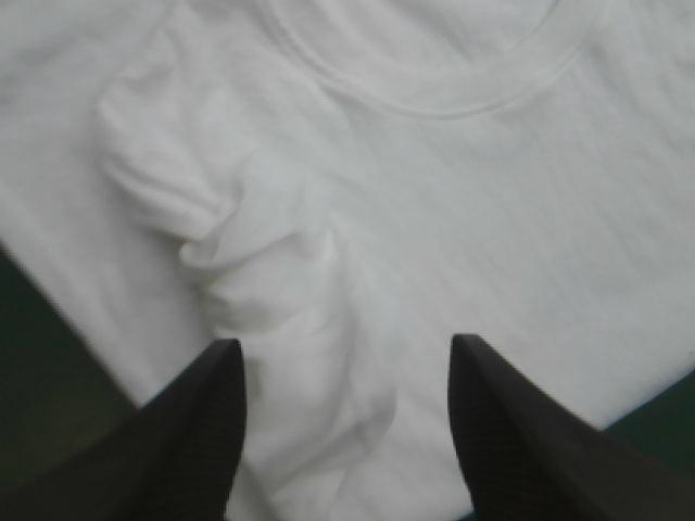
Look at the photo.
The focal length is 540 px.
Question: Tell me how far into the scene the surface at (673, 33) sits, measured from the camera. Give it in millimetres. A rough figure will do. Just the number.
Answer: 270

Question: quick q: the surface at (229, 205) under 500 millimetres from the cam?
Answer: yes

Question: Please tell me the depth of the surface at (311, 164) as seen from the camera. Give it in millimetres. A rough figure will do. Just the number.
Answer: 253

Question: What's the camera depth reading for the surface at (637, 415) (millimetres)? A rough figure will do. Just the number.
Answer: 274

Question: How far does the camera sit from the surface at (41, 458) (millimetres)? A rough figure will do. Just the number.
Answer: 241

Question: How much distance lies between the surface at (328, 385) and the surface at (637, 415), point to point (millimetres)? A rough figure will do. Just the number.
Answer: 158

